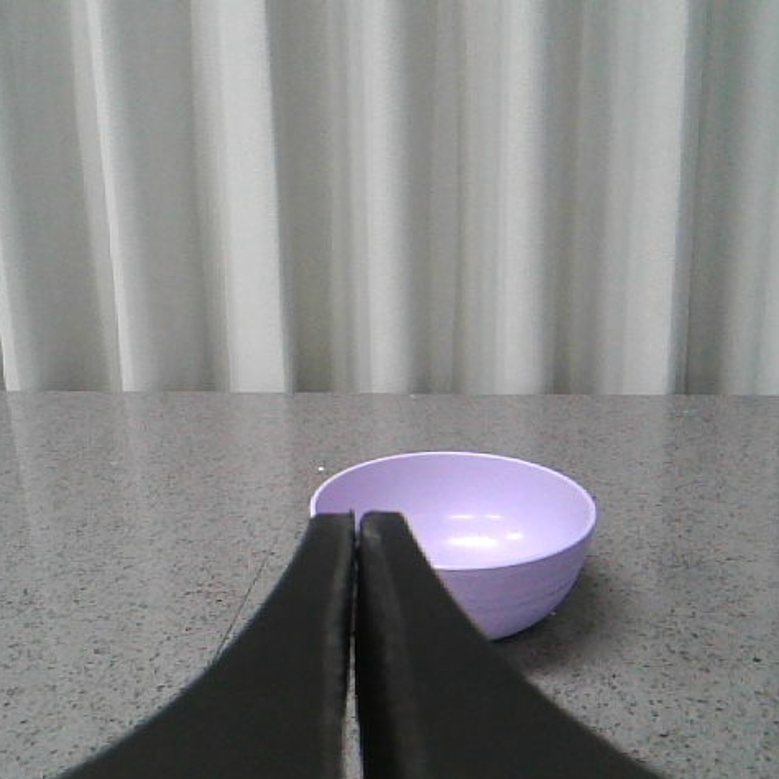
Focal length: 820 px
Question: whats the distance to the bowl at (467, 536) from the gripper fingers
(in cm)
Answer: 33.1

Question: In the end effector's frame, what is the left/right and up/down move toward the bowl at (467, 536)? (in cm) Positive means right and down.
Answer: [6.0, 17.2]

